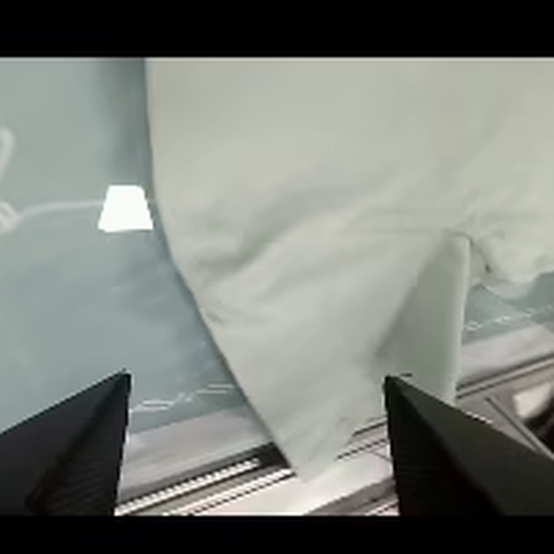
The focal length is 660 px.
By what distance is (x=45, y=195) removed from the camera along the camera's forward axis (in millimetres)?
213

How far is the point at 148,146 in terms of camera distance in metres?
0.222

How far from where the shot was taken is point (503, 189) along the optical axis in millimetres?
356

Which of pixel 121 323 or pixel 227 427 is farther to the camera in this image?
pixel 227 427

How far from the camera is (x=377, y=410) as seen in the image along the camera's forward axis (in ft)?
1.479

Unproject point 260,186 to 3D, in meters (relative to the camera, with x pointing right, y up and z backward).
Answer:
(-0.006, 0.035, -0.256)

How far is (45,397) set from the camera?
271 millimetres

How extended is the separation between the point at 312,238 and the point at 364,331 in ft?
0.317

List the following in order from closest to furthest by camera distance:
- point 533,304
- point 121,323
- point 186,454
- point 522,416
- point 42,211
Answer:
1. point 42,211
2. point 121,323
3. point 186,454
4. point 533,304
5. point 522,416

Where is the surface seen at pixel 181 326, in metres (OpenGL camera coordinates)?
(-0.042, -0.022, -0.288)

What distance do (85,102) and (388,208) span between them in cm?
15.6

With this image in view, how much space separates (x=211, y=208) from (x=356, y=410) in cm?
22.8

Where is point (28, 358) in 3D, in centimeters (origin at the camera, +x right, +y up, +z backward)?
(-9.7, -3.2, -25.3)

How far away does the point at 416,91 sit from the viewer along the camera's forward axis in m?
0.269

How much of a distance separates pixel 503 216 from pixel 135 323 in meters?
0.221

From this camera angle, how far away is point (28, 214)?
0.701ft

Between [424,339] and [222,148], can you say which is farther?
[424,339]

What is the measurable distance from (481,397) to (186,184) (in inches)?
14.38

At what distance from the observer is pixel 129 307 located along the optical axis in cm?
26.3

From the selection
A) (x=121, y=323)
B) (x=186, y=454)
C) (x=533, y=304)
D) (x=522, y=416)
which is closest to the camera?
(x=121, y=323)

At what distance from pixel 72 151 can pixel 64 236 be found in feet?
0.107

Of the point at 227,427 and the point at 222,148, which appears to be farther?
the point at 227,427

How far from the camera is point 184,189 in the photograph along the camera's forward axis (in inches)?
9.42
